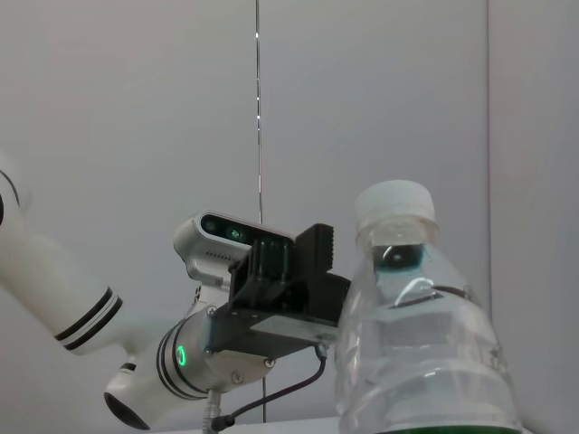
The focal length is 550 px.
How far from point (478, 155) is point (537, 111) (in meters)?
0.145

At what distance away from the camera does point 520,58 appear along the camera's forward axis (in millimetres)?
804

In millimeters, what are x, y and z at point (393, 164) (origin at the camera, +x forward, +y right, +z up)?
(872, 156, 86)

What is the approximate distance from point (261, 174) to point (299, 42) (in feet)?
0.693

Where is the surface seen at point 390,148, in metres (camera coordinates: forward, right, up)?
(0.871, 0.150, 0.111)

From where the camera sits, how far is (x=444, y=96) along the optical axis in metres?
0.886

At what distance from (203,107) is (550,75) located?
0.481 m

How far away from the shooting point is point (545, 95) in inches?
29.34

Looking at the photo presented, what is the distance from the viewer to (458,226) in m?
0.892

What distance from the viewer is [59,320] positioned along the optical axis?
1.471 feet

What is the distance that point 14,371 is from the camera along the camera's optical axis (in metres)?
0.753

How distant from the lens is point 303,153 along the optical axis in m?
0.843

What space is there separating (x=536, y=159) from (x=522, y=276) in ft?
0.561

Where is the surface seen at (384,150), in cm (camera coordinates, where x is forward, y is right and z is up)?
(86.9, 14.1, 10.8)

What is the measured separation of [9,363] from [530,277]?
0.733 metres

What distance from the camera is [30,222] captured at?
2.508ft

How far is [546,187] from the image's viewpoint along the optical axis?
0.746m

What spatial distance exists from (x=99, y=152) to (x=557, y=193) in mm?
625
